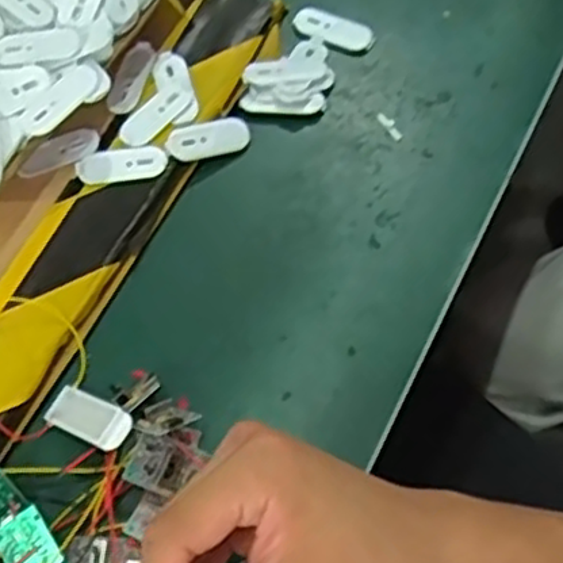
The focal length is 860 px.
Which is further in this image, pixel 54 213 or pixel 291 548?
pixel 54 213

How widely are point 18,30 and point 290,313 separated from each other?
219 millimetres

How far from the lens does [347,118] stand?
506mm

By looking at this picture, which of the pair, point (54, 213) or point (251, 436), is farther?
point (54, 213)

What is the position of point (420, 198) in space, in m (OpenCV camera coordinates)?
(0.077, -0.046, 0.486)

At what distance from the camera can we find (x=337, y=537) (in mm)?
303

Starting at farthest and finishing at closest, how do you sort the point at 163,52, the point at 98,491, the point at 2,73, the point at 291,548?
the point at 163,52, the point at 2,73, the point at 98,491, the point at 291,548

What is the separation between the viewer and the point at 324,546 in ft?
0.988

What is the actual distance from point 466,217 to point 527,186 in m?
0.901

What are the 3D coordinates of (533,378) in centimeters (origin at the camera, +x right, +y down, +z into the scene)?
(20.7, 7.9, 72.3)

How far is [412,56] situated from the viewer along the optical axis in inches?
20.70

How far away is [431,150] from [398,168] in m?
0.022

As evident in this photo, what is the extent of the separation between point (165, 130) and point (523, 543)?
28.3cm

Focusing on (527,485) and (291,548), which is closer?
(291,548)

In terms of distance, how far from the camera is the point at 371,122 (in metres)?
0.506

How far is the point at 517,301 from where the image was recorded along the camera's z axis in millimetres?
722

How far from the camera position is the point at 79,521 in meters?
0.403

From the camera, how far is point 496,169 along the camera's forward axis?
0.503 m

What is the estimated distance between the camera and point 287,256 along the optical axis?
470 millimetres

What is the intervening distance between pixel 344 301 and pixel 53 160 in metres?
0.183

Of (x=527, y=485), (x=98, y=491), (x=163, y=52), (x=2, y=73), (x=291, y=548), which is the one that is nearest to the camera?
(x=291, y=548)

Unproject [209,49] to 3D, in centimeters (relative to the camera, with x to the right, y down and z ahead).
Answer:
(-4.3, -13.8, 50.9)
